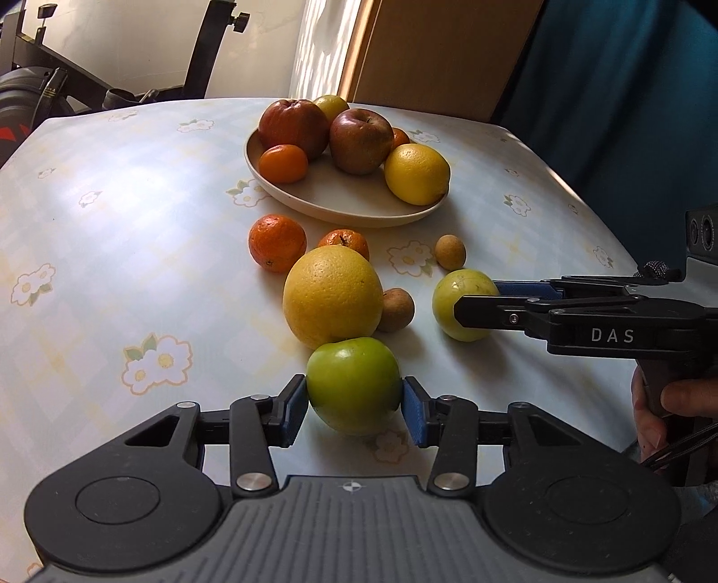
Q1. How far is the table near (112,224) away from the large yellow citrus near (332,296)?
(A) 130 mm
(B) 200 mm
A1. (B)

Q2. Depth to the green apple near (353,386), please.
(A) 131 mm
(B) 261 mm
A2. (A)

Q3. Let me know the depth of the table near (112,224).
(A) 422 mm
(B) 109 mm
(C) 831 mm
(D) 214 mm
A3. (D)

